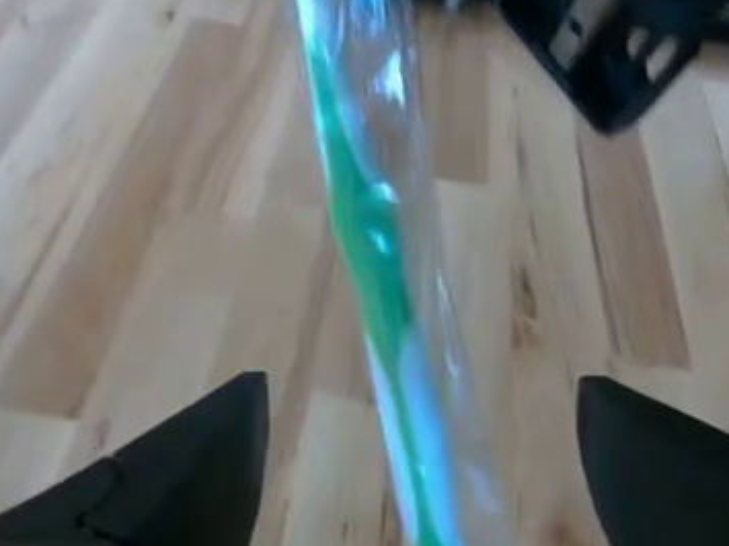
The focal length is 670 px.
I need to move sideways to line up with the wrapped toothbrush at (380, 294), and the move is 0.007 metres left.
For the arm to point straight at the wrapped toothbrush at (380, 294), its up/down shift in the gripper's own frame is 0.019 metres up.
